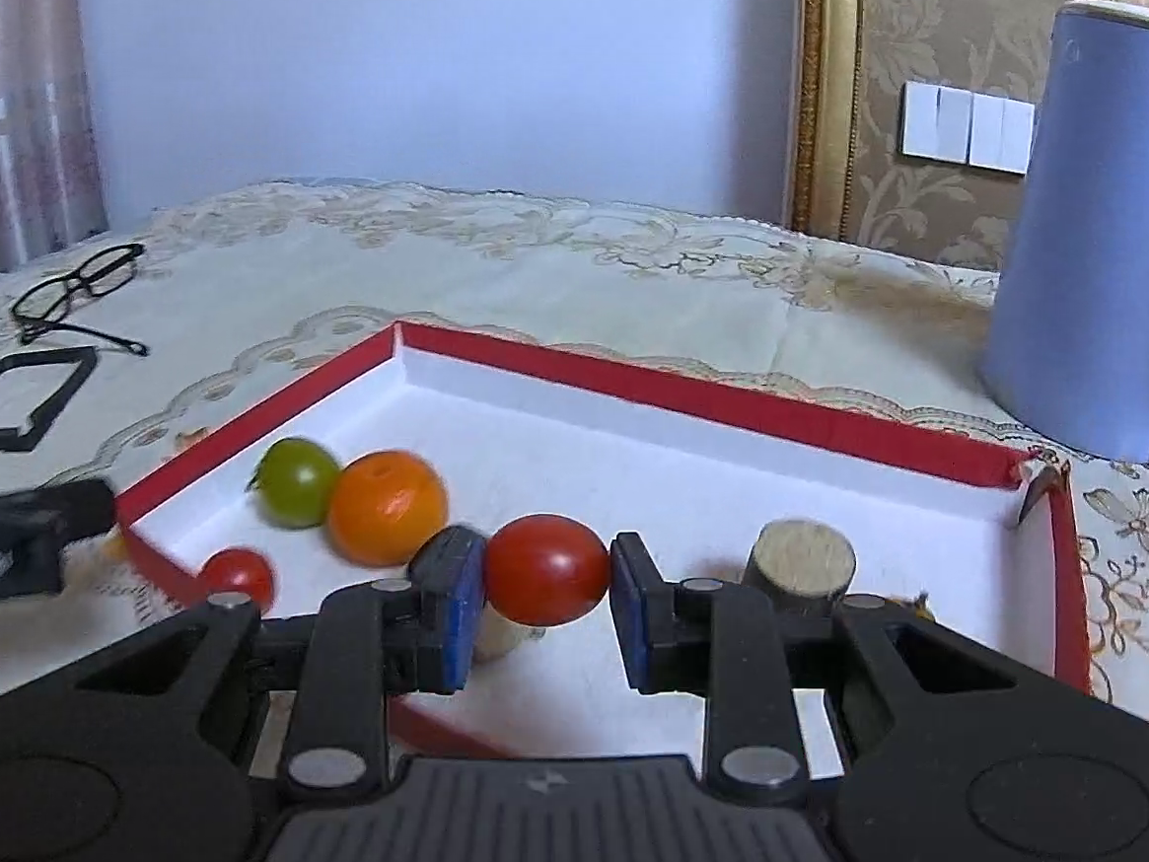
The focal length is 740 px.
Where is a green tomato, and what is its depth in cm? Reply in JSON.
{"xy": [293, 480], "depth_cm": 26.8}
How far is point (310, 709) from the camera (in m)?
0.065
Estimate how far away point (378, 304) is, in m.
0.491
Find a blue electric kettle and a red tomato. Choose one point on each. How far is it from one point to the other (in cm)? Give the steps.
Blue electric kettle: pixel (1109, 316), depth ~ 28.9 cm
Red tomato: pixel (544, 569), depth ~ 12.7 cm
Gap in the image plane ~ 28.9 cm
Depth gap = 28.9 - 12.7 = 16.2 cm
Total distance = sqrt(gap in the image plane**2 + depth gap**2) = sqrt(28.9**2 + 16.2**2) = 33.1 cm
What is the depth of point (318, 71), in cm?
102.1
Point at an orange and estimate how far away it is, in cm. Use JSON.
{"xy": [386, 502], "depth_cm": 24.9}
